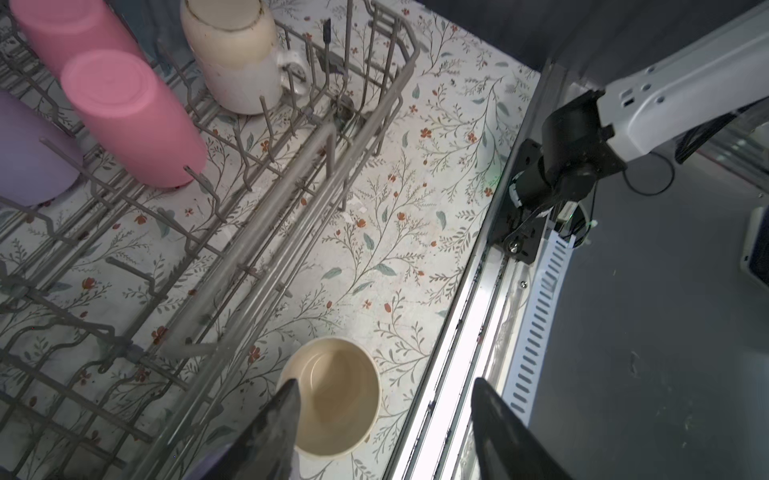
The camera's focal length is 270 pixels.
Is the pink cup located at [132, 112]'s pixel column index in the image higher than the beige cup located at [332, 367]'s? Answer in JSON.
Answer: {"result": "no"}
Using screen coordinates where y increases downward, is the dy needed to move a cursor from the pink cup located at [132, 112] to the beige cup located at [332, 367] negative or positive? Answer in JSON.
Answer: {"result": "positive"}
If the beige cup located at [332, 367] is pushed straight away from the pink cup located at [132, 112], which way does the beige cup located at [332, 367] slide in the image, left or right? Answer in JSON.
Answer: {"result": "right"}
